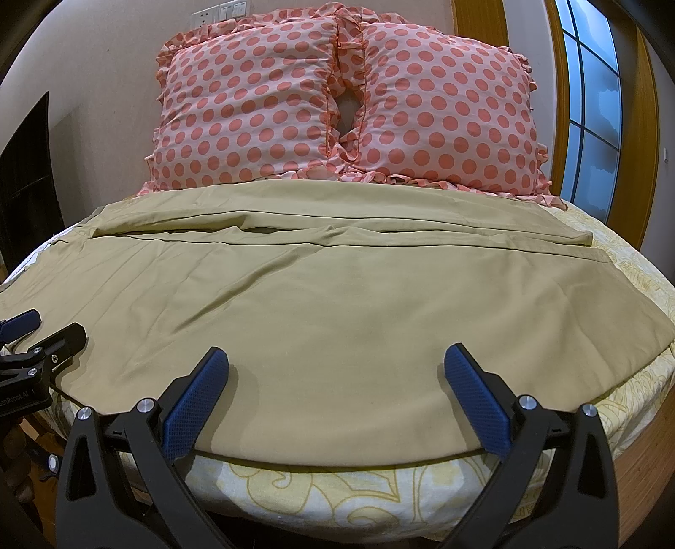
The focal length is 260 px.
Prompt: How far does the yellow patterned bedsheet at 338,485 lie from the point of view of this shot? In centimeters, please.
Response: Around 6.7 cm

Prompt: How far does the spot at 517,204 lie from the point of view of this shot? In centimeters, please.
Response: Around 35.8 cm

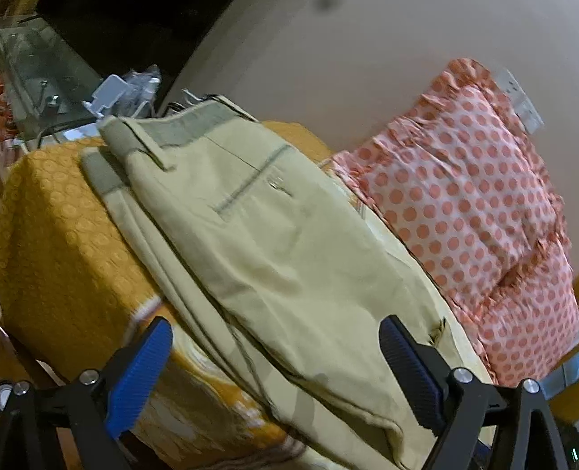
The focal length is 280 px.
Prompt: How far does the spot at 209,354 lie from the point of view of this shot? In centimeters, please.
Response: Around 12.1 cm

Prompt: How far does the spot at 276,98 lie from the point of view of this shot? In centimeters, please.
Response: Around 64.2 cm

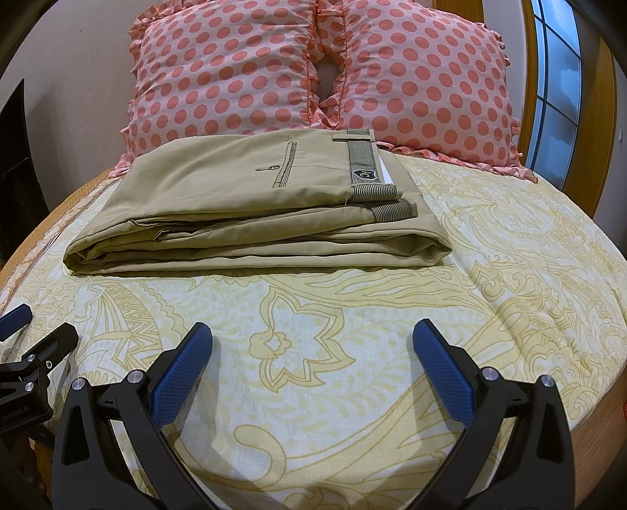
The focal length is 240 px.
Prompt: How far does the spot at 421,344 lie from the point of view of this shot? In centimeters, please.
Response: Around 9.9 cm

Prompt: How far does the spot at 359,84 lie from the point of view of this shot? In centimeters, please.
Response: Around 35.7 cm

